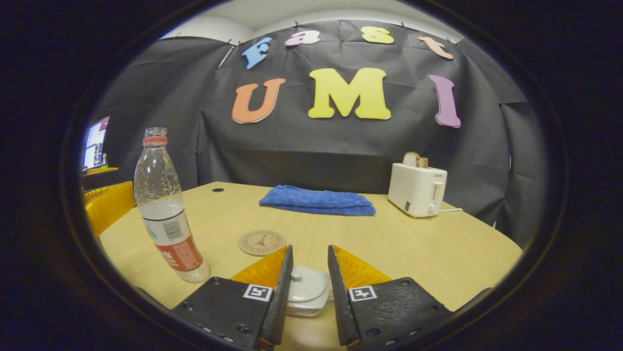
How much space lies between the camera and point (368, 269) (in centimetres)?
8.9

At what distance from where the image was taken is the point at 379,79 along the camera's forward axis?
0.503 metres

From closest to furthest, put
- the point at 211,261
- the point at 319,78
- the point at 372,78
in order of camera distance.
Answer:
1. the point at 211,261
2. the point at 372,78
3. the point at 319,78

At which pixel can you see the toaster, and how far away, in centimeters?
(417, 189), 37.5 centimeters

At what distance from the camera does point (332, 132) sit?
0.608 metres

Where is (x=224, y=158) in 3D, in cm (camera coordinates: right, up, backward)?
(-46.2, 12.4, -71.7)

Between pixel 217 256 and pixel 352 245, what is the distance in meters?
0.254

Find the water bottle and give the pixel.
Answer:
[165, 209]

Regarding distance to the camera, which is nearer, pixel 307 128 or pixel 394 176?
pixel 394 176

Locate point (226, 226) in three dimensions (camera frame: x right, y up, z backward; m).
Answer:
(-0.204, -0.127, -0.310)

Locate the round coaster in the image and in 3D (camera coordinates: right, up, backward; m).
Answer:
[262, 242], at (-0.098, -0.138, -0.267)

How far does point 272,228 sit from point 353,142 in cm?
46.8

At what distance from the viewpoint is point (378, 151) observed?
1.874ft

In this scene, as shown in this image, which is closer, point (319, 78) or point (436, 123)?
point (436, 123)

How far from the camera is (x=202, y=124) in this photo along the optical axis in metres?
0.674

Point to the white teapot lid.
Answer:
(305, 288)

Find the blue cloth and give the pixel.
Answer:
[316,200]

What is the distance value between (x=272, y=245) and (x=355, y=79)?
742 millimetres

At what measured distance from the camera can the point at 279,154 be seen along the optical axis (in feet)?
2.146

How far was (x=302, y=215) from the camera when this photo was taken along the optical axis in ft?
1.383

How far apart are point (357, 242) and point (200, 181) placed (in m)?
0.852

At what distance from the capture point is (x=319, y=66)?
0.572 m
